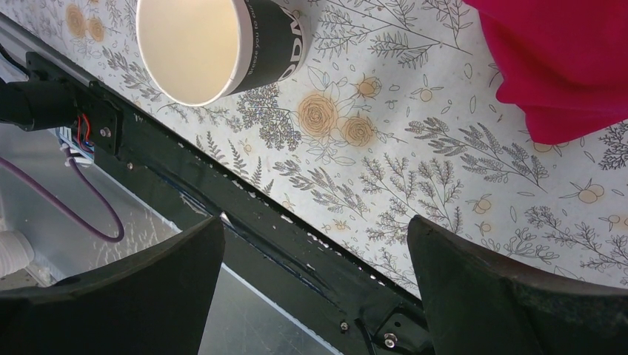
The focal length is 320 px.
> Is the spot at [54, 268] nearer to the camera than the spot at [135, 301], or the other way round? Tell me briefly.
The nearer one is the spot at [135, 301].
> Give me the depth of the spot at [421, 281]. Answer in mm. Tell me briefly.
Its depth is about 129 mm.
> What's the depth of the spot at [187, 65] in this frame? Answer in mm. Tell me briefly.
216 mm from the camera.
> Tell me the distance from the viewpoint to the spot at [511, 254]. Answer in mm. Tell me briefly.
Estimated at 259 mm.
